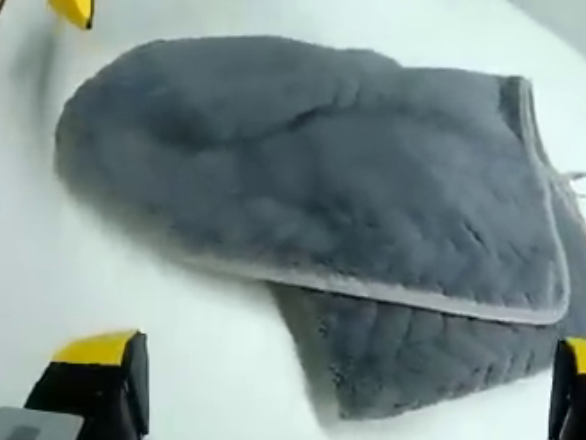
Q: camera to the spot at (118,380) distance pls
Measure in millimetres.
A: 80 mm.
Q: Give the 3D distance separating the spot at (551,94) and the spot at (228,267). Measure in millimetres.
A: 517 mm.
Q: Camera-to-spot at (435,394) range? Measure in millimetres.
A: 142 mm.
